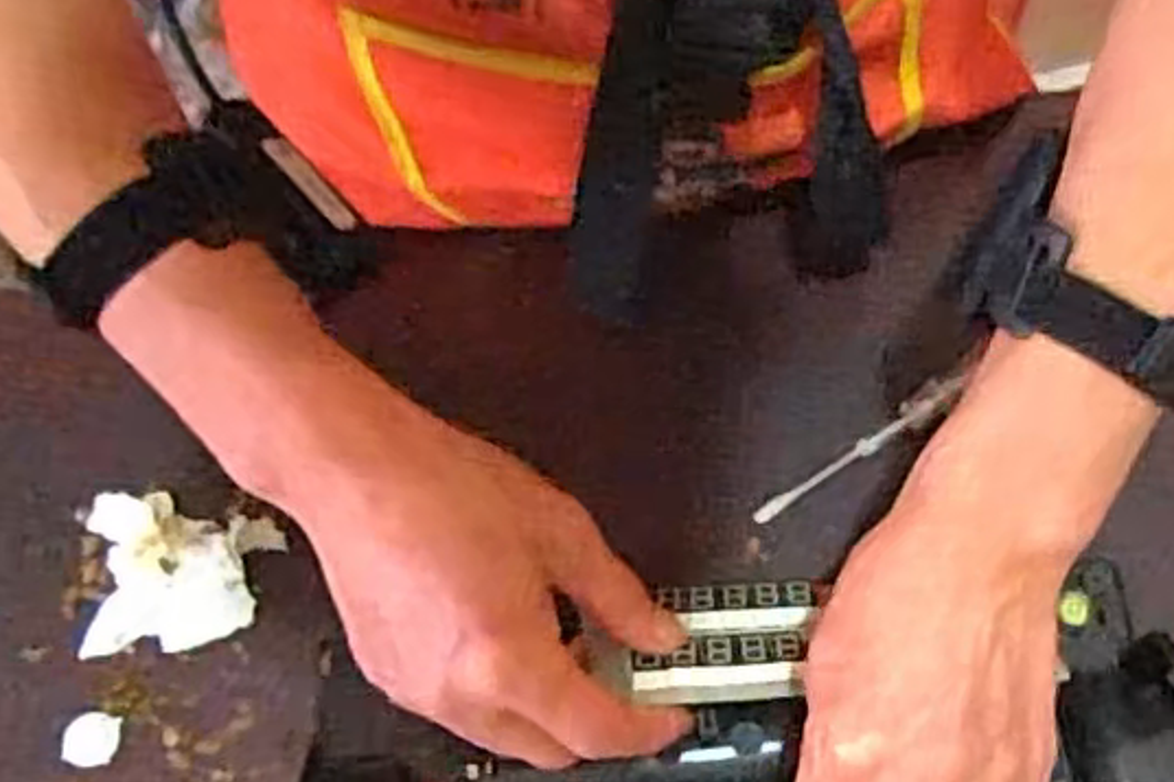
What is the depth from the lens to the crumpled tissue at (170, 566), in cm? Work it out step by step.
Edges: (85, 529), (282, 530)
Physical size parallel to the image plane ~ 8.1 cm
Size in the image = sqrt((282 - 85)**2 + (530 - 529)**2) = 197 px
Focal length ~ 1250 px
Depth = focal length * physical size / size in the image = 1250 * 8.1 / 197 = 51.4 cm
